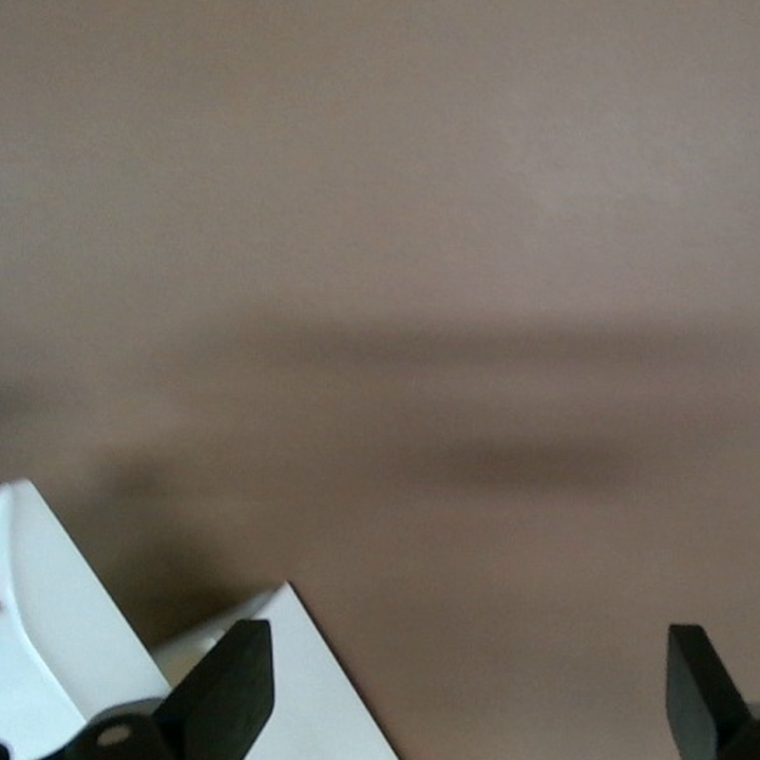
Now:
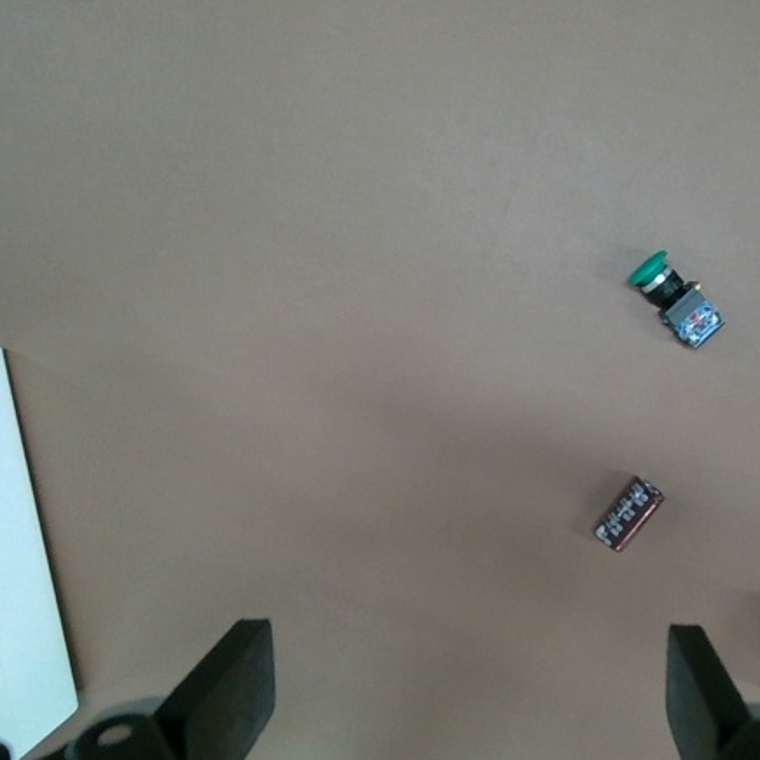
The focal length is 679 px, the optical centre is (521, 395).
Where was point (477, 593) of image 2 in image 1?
out of view
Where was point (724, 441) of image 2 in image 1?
out of view
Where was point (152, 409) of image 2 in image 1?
[460, 586]
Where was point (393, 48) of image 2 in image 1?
[604, 106]
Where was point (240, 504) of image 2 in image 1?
[584, 653]
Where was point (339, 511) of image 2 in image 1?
hidden
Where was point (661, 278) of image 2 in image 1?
out of view
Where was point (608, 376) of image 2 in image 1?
out of view
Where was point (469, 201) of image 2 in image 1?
[746, 248]
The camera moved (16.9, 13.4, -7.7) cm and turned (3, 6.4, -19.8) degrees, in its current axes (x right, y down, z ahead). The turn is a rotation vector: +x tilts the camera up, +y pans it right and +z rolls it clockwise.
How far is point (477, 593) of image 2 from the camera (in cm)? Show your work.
Match in image 1: out of view, so can't triangulate
Estimated depth ≈ 61.3 cm
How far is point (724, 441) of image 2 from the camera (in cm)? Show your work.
Match in image 1: out of view, so can't triangulate
Estimated depth ≈ 58.0 cm
